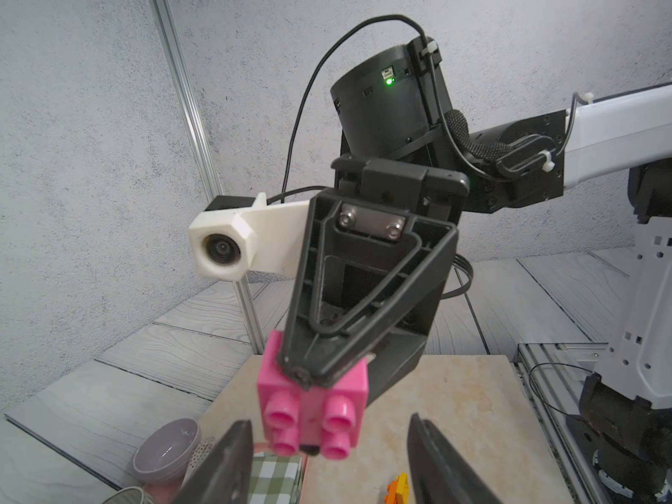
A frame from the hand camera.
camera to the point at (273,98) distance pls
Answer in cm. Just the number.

70.7

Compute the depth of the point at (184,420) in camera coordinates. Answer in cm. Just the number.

51.3

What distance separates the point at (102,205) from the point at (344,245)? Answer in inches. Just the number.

25.1

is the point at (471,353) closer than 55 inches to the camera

Yes.

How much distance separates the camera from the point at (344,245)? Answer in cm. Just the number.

12.2

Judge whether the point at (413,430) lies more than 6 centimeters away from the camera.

Yes.

